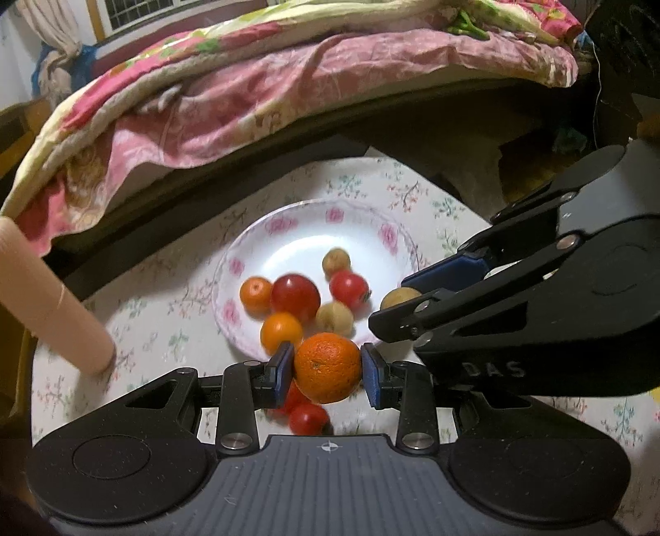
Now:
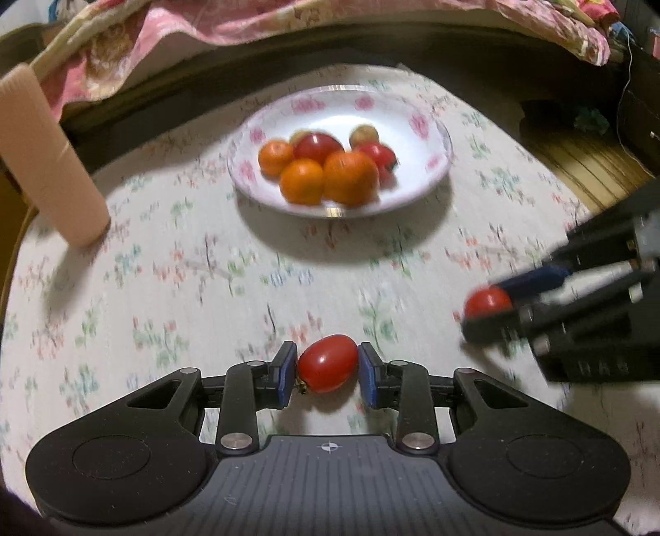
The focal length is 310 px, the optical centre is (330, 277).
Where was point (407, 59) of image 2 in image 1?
[378, 137]
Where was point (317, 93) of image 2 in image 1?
[288, 210]
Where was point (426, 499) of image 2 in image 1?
on the gripper
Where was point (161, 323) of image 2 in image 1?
hidden
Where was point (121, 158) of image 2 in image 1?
[115, 279]
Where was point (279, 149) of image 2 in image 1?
[257, 289]
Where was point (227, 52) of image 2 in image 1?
[197, 170]
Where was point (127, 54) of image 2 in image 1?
[102, 180]
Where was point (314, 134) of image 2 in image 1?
[288, 276]
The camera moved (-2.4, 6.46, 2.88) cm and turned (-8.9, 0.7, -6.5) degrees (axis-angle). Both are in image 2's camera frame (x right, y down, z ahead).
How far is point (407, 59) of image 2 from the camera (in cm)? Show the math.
Match in image 1: (378, 137)
Lens distortion: too large to triangulate
Depth ≈ 37.0 cm
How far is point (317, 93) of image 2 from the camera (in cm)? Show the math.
Match in image 1: (288, 210)
Lens distortion: too large to triangulate
Depth ≈ 27.8 cm
